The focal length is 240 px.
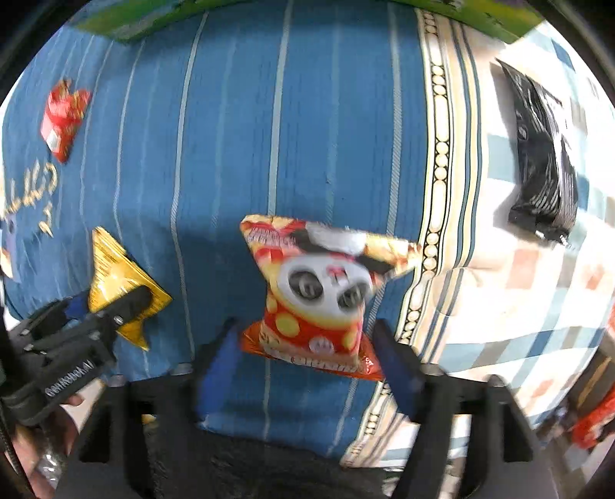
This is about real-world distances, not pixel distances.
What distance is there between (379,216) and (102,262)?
206 millimetres

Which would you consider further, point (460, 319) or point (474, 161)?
point (460, 319)

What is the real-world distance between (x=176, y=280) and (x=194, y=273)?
18 mm

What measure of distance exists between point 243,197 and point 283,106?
5.7 cm

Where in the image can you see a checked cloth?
[519,307]

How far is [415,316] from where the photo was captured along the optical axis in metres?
0.136

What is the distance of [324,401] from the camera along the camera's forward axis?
0.163 m

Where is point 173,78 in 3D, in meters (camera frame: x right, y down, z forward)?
(-0.091, -0.126, 0.109)

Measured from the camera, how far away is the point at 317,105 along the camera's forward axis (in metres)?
0.109

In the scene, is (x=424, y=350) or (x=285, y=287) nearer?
(x=285, y=287)

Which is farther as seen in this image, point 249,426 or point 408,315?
point 249,426

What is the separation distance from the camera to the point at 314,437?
0.181 m

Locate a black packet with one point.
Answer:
(546, 154)

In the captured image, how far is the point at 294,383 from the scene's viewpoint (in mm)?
162

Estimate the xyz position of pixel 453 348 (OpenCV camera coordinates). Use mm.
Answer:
(106, 64, 138)

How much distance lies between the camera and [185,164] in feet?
0.414

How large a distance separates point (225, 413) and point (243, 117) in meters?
0.242

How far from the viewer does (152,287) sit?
14.8 centimetres

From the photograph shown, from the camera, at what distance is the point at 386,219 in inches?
4.81
